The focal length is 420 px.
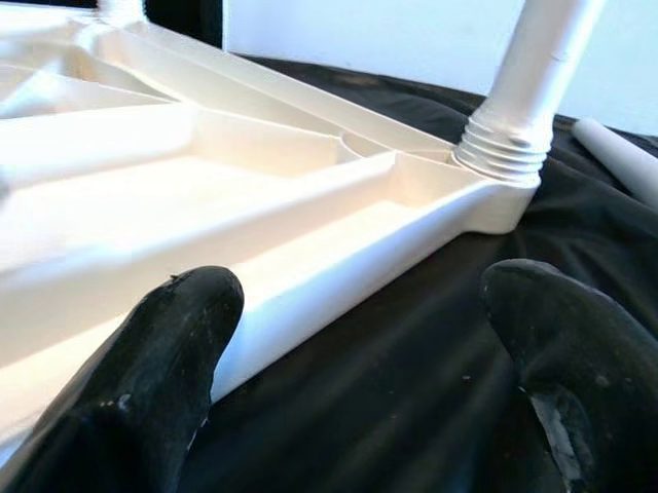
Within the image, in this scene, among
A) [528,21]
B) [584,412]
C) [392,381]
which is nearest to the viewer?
[584,412]

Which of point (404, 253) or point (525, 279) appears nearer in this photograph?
point (525, 279)

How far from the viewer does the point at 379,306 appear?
17.3 centimetres

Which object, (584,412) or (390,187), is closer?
(584,412)

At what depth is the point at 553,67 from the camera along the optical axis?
0.695 feet

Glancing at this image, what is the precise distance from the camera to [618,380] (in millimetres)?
61

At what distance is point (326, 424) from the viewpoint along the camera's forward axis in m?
0.122

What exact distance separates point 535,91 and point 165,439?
0.758 ft

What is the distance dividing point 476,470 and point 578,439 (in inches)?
2.20

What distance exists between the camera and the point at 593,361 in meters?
0.064

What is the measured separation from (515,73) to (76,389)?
23.5 centimetres

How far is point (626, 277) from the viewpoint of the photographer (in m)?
0.205

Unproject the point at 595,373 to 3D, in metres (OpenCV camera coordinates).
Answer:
(0.041, 0.021, 0.064)

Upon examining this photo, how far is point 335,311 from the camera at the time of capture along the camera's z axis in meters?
0.157

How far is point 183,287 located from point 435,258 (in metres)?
0.159

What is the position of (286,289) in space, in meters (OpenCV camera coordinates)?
(-0.012, 0.015, 0.119)

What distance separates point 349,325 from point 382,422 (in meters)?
0.044

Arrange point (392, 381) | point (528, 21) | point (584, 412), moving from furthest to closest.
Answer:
point (528, 21) → point (392, 381) → point (584, 412)

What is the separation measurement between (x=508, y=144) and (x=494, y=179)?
20 millimetres

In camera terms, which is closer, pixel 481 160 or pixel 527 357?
pixel 527 357

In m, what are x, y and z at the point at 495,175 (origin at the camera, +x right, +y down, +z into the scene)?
(0.092, -0.035, 0.231)

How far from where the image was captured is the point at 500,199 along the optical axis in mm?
232

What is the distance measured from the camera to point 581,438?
0.067 m
